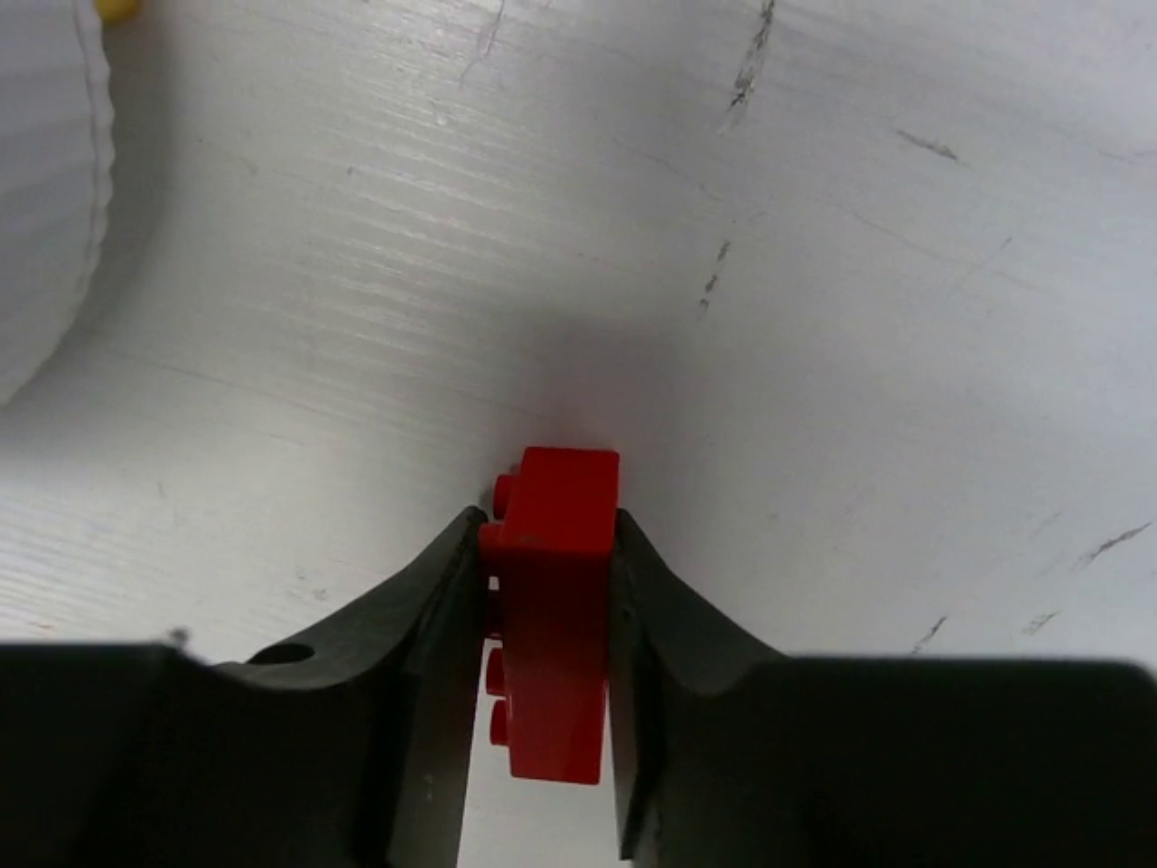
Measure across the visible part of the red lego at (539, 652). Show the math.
True span ≈ 6.9 cm
Edge pixels: (532, 778), (552, 450)
Span in pixels = √((552 − 532)² + (778 − 450)²) = 329 px
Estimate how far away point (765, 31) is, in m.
0.103
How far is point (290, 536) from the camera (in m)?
0.157
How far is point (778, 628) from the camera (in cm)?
16.7
